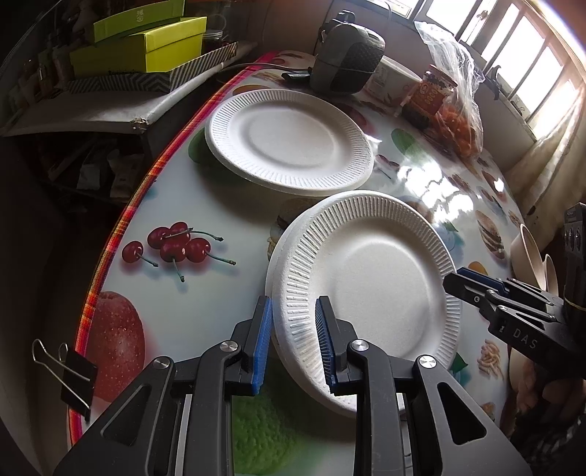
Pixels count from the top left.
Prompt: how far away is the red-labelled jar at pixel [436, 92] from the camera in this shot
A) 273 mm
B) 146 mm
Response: A) 273 mm

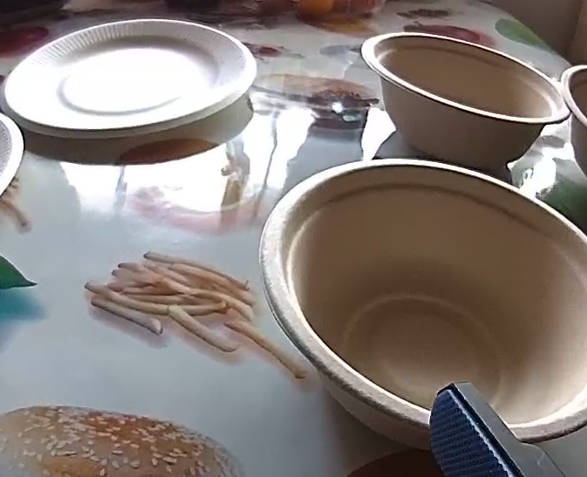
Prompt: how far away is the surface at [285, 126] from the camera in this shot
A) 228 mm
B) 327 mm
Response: B) 327 mm

